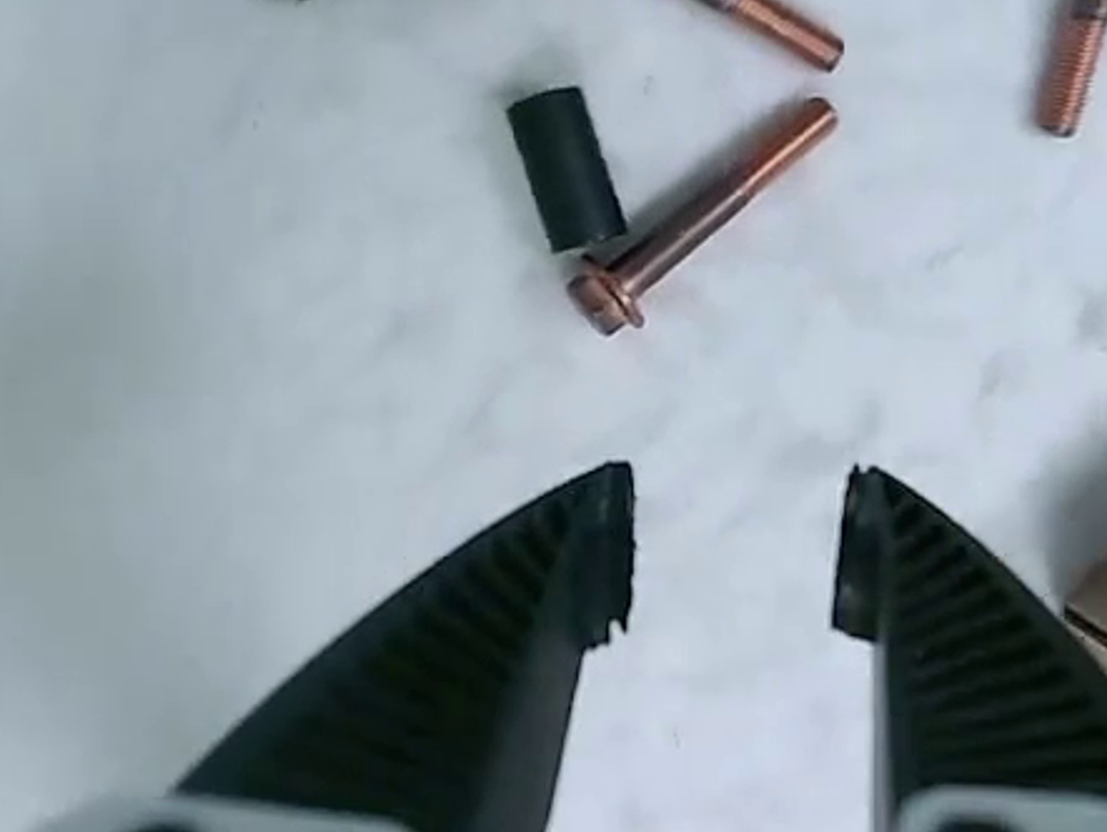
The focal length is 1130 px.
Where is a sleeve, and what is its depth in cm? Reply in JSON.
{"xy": [564, 166], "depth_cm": 24.0}
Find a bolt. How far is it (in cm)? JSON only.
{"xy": [705, 211], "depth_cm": 24.8}
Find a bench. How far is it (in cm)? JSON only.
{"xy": [186, 342], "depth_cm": 24.6}
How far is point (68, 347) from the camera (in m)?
0.24
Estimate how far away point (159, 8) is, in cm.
24.3
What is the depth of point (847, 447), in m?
0.27
